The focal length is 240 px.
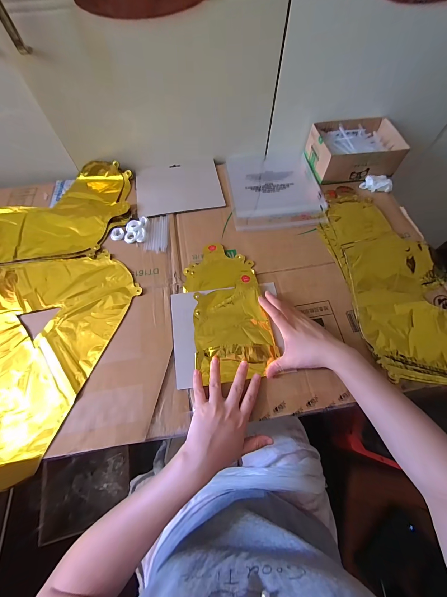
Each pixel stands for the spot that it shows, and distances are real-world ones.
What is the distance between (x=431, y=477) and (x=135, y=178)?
0.746 m

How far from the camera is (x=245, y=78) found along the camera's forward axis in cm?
59.3

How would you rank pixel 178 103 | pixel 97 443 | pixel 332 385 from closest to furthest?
pixel 97 443
pixel 332 385
pixel 178 103

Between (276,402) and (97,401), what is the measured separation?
27.6cm

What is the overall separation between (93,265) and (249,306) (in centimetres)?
31.9

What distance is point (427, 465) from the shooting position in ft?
0.958

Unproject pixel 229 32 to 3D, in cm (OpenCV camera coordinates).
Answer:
(1.2, -58.6, 54.2)

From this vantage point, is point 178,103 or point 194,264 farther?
point 178,103

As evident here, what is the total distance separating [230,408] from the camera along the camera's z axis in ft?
1.171

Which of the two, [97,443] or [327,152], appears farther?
[327,152]

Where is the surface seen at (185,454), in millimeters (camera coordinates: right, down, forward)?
(-50, 203, 318)

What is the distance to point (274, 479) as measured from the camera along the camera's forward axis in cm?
46.7

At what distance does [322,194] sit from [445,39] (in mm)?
406

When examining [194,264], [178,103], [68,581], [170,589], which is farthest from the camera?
[178,103]

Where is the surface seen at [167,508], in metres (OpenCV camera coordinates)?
(-0.068, 0.253, 0.297)

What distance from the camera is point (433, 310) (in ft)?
1.438

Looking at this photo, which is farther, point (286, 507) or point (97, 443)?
point (286, 507)

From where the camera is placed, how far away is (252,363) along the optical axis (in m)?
0.407

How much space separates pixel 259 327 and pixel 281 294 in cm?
7.9

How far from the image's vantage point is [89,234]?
50.6cm

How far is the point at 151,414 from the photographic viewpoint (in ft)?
1.214

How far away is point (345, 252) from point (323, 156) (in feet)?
0.771

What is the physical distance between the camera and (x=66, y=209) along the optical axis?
0.542 m
